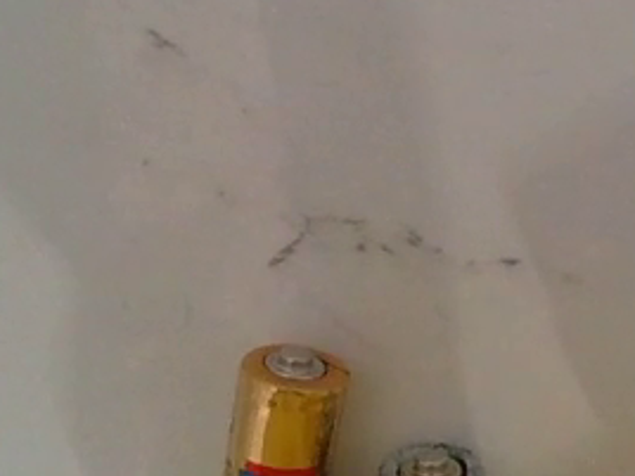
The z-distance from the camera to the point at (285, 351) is 9.1 centimeters.
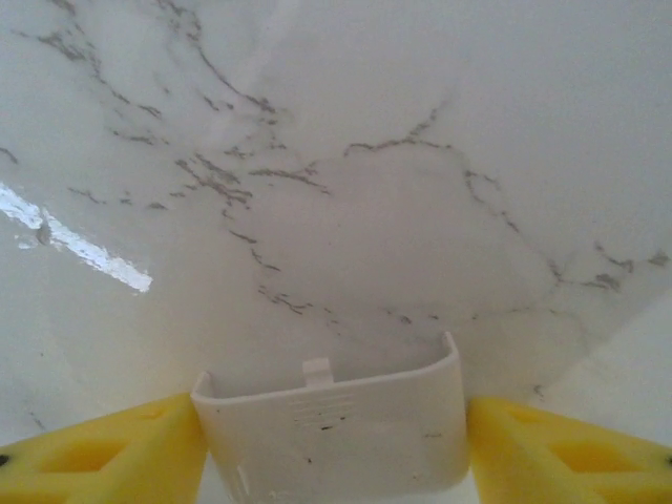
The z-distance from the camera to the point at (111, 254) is 8.2 centimeters.
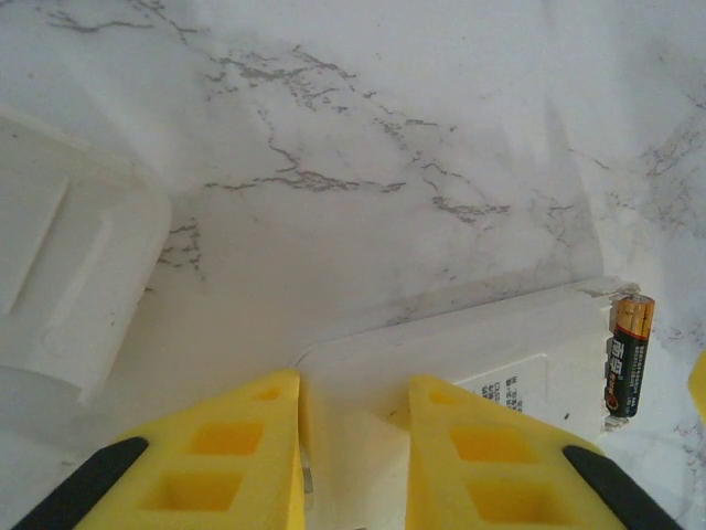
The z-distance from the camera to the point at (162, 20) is 7.5 centimeters.
